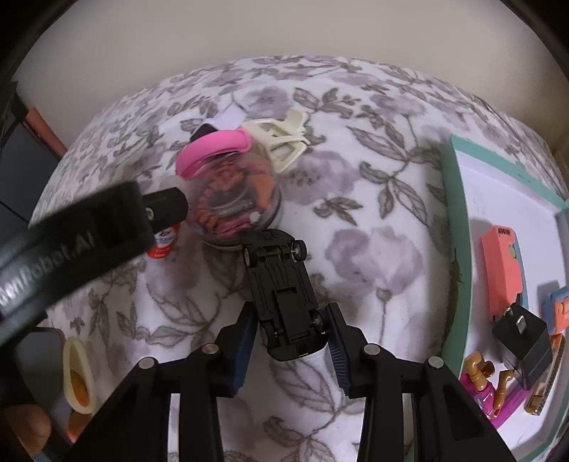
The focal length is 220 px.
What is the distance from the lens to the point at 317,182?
15.9 centimetres

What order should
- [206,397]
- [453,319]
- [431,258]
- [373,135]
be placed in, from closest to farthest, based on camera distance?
[206,397] → [453,319] → [431,258] → [373,135]

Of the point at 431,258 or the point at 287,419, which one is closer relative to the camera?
the point at 287,419

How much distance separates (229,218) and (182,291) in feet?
0.211

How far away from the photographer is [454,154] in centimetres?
12.0

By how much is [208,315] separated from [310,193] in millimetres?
111

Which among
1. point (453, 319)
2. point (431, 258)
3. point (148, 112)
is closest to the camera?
point (453, 319)

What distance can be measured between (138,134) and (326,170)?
297mm

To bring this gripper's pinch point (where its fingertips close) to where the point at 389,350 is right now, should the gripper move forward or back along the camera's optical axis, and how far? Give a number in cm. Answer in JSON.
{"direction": "back", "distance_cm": 1.8}

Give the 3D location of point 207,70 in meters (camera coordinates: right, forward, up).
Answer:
(-0.158, 0.295, 0.349)

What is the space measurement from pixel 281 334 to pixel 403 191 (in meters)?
0.134

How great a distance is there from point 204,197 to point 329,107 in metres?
0.160

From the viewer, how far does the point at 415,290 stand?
121 millimetres

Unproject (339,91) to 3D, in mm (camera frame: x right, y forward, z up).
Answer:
(59, 204, 188)

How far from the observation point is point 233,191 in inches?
5.31

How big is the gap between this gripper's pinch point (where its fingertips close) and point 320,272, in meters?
0.030

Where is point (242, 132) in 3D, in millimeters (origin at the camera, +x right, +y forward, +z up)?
(-34, 142, 87)

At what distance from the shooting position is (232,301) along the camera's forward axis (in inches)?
5.32

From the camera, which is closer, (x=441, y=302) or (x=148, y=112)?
(x=441, y=302)

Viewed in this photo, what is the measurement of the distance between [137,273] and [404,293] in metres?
0.202

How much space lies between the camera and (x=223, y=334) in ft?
0.296

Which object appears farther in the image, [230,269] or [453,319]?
[230,269]

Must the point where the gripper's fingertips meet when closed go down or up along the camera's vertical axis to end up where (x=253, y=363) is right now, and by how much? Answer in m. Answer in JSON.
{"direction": "down", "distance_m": 0.032}

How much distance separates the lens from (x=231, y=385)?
0.212 ft

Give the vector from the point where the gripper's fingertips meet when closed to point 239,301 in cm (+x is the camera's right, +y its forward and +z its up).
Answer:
(-3.2, 0.5, 0.4)

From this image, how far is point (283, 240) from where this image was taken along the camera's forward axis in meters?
0.128

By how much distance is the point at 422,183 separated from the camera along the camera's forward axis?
0.148 m
